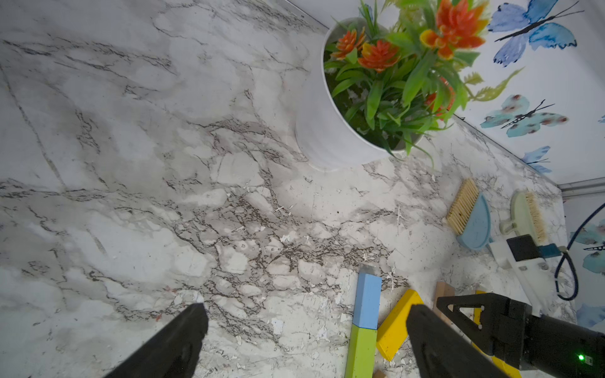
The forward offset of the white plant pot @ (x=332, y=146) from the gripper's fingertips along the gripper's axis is 0.146 meters.
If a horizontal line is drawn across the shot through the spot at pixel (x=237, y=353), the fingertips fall above it.
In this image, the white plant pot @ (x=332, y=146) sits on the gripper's right.
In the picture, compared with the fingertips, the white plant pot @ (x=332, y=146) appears higher.
